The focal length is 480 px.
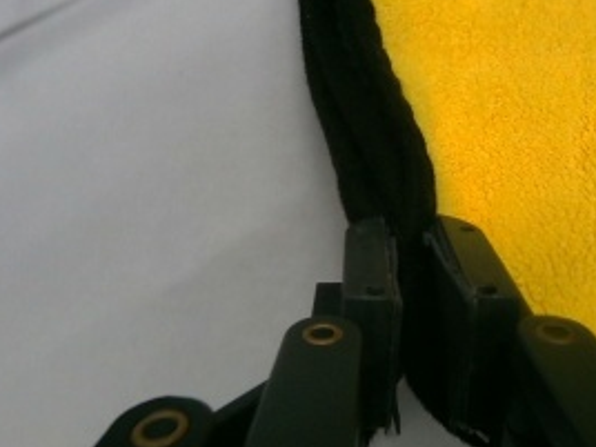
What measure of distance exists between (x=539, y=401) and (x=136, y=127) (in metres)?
0.138

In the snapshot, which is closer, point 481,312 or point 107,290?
point 481,312

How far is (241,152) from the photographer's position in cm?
15.3

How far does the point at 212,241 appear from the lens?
14.2 cm

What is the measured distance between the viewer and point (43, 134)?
157 mm

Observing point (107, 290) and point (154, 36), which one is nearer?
point (107, 290)

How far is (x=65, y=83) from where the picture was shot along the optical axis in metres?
0.164

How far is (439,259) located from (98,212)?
0.102 meters

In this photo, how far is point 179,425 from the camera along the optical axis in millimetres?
59

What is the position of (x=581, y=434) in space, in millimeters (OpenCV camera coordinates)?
(31, 23, 48)

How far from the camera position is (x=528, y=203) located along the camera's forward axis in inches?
5.17

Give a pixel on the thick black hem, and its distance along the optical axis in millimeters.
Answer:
[376,132], 123 millimeters

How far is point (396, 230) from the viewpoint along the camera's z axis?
10.1cm

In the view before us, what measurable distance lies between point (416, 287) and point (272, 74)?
100mm

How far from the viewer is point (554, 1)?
0.159 metres

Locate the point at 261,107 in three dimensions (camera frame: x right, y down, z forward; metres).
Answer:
(-0.011, -0.037, 0.160)

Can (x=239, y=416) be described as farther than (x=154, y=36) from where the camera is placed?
No
